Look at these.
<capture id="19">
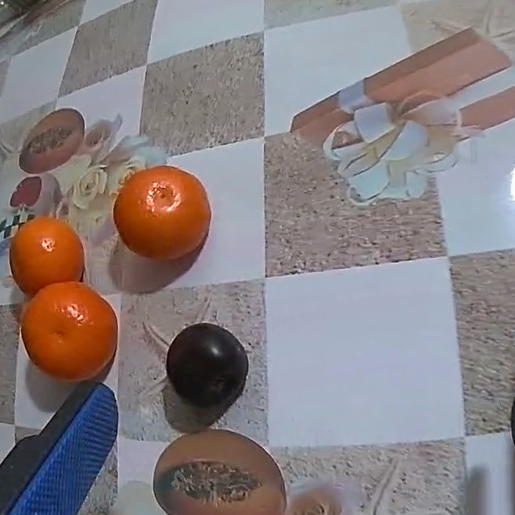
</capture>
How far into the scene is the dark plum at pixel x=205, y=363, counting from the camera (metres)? 0.150 metres
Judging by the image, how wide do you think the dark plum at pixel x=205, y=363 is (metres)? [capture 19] 0.030 metres
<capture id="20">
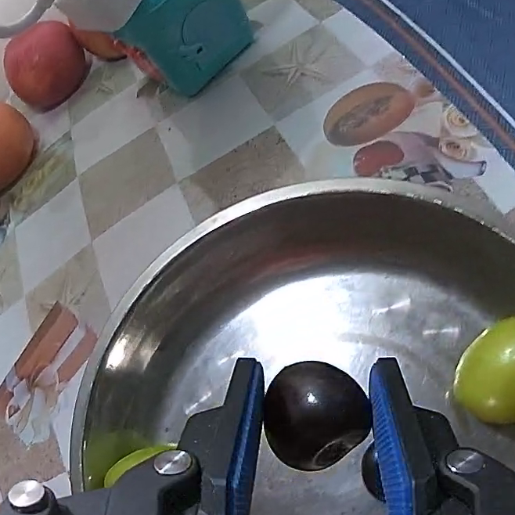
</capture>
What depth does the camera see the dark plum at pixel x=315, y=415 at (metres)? 0.112 metres
